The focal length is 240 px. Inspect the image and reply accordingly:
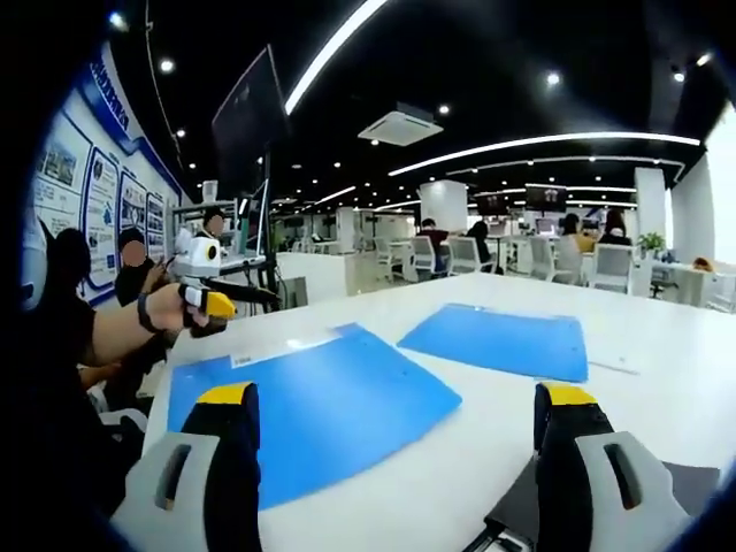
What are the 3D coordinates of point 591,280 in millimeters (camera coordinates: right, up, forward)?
(1997, -9, 1840)

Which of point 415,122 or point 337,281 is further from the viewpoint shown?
point 415,122

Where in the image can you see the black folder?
(513, 519)

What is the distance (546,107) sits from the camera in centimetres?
236.9

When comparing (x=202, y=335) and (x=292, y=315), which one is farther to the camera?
(x=292, y=315)

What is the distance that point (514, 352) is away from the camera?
0.344 meters

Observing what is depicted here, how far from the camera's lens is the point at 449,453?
0.178m

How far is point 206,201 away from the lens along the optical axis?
3556mm

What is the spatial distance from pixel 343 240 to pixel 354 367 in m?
5.839

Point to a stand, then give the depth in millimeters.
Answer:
[267, 196], 655 millimeters

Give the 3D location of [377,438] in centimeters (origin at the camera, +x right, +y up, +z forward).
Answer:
(-1.4, -15.3, 19.6)

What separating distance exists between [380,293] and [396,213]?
17.743ft

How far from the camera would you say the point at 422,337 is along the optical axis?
1.438 ft

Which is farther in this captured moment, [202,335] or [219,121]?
[219,121]

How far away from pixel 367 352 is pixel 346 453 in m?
0.159

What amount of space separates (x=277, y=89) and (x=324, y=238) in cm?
573.5

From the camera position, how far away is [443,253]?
3570 millimetres

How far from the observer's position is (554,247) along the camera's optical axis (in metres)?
2.351

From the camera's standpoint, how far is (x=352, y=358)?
1.024ft
